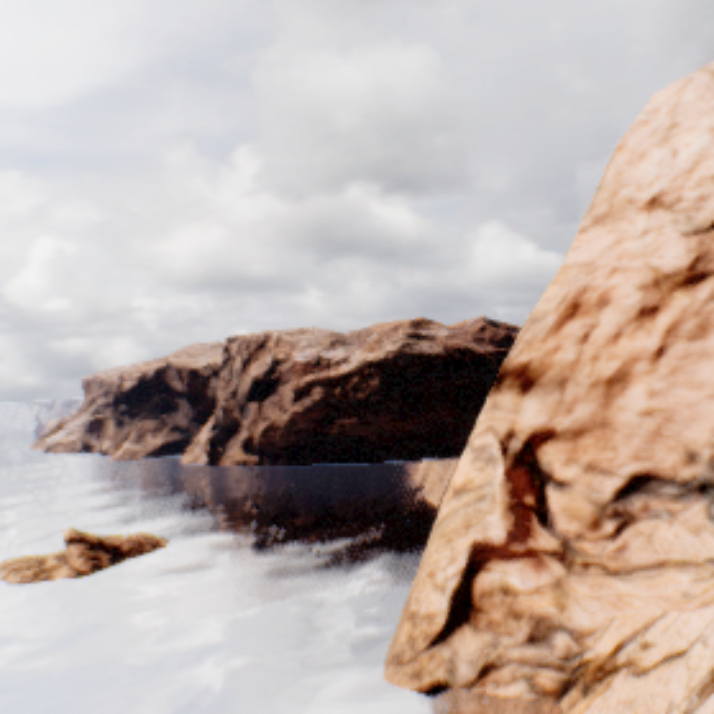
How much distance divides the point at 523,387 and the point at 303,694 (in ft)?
56.9

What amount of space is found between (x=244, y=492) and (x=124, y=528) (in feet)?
48.6

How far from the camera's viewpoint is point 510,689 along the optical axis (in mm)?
29411

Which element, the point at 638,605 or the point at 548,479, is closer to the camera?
the point at 638,605

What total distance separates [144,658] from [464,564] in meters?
14.2

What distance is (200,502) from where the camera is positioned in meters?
75.7

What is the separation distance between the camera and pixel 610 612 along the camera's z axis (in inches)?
1218

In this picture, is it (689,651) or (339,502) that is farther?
(339,502)

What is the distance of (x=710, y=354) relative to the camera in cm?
3578

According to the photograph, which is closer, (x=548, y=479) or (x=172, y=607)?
(x=548, y=479)

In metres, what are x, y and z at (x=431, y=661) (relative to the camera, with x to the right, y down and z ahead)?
(2.93, 10.85, 30.92)

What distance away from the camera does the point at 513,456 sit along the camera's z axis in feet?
129

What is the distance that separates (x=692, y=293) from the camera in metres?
37.7

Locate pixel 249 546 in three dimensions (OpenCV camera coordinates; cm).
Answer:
(-654, 1206, 5663)

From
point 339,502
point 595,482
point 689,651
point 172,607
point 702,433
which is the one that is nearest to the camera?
point 689,651

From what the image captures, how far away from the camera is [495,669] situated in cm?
3024

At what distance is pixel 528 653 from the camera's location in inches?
1185

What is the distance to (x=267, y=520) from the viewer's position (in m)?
64.9

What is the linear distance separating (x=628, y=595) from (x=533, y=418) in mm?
10152

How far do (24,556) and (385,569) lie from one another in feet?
75.9

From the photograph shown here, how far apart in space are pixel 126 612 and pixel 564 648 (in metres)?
23.6

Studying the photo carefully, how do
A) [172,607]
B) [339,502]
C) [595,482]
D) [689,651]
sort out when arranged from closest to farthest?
[689,651]
[595,482]
[172,607]
[339,502]

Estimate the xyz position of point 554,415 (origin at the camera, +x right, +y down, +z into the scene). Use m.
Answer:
(9.76, 2.77, 39.41)
